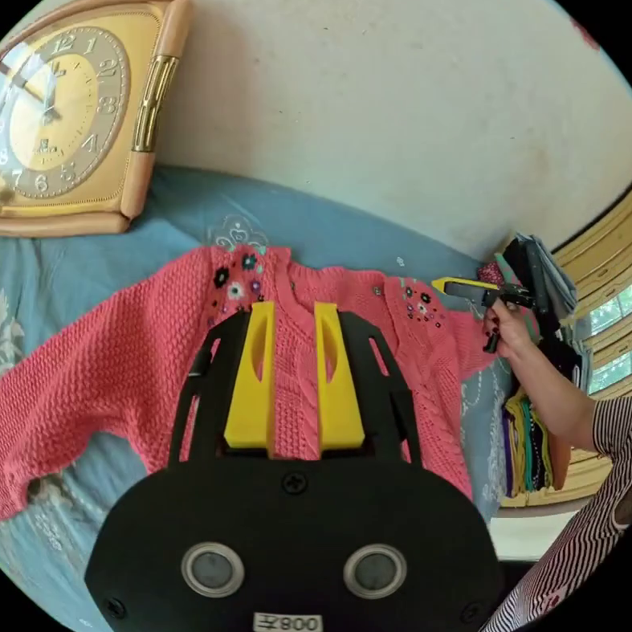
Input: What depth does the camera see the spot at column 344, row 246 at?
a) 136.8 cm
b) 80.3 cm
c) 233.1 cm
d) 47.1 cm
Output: d
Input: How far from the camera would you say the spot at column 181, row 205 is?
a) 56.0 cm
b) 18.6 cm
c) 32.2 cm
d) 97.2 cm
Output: c
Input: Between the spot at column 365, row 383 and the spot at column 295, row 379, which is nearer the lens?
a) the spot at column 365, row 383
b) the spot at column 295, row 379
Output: a
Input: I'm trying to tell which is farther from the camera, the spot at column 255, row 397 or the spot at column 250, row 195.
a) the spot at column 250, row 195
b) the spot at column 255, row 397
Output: a
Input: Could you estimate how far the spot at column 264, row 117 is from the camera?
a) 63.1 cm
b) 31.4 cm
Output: b
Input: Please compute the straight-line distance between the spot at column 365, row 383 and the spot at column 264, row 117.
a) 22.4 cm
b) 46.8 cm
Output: b
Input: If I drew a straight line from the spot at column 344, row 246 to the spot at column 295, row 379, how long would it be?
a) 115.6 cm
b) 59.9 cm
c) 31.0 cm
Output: c
